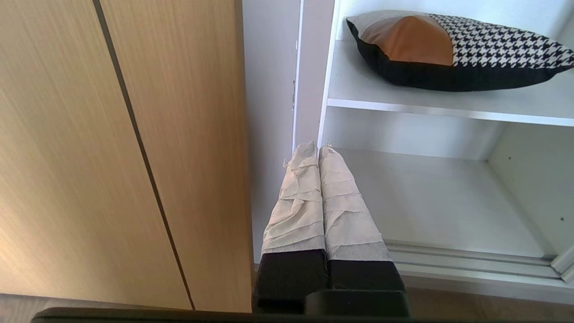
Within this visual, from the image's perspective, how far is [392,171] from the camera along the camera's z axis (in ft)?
3.84

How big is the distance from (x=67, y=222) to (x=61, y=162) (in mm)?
155

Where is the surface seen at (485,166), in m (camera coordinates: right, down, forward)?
(0.831, 0.006, 1.213)

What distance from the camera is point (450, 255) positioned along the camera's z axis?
869 millimetres

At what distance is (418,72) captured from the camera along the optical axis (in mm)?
643

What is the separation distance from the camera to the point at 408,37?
25.37 inches

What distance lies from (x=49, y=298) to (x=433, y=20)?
1.23m

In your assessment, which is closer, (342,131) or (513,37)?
(513,37)

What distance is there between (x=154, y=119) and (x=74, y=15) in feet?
0.45

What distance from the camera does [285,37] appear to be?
45.4cm

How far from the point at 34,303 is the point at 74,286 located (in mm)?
179

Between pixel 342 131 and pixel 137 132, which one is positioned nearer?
pixel 137 132

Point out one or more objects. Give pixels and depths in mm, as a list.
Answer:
- cushion (448,47): 633 mm
- light wood door (121,148): 422 mm

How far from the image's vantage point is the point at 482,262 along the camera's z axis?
855 millimetres

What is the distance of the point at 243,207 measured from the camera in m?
0.49

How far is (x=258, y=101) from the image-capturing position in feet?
1.70

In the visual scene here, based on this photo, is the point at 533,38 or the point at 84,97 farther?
the point at 533,38

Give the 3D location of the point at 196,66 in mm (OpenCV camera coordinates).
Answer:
(-108, -117, 345)
